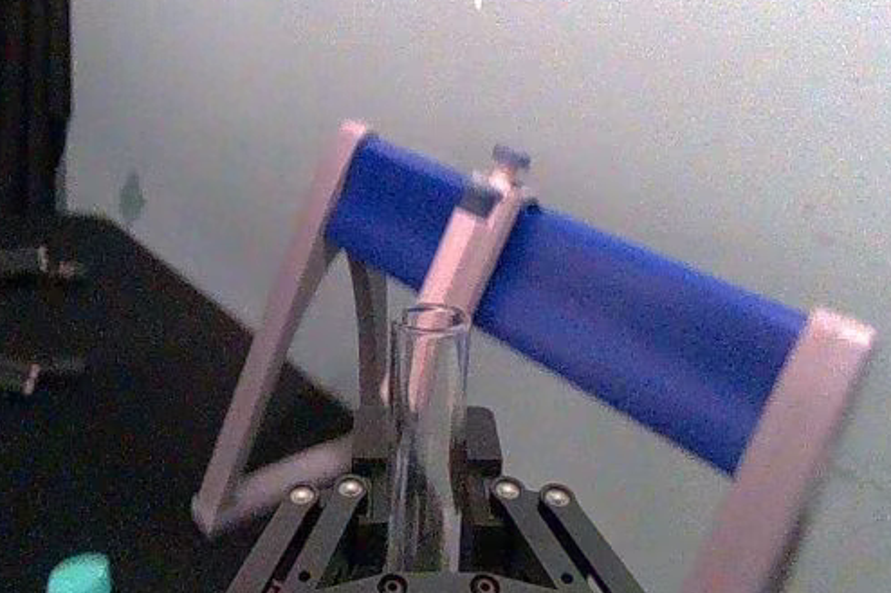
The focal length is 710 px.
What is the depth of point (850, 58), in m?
0.337
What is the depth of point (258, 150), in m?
0.692
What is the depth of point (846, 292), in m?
0.349
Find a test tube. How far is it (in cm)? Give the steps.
Pixel: (417, 474)
Edge pixels: (393, 436), (461, 439)
Size in the image = √((461 − 393)² + (439 − 436)²) = 68 px
Actual size ≈ 1.4 cm
Depth = focal length × actual size / size in the image = 710 × 1.4 / 68 = 14.6 cm
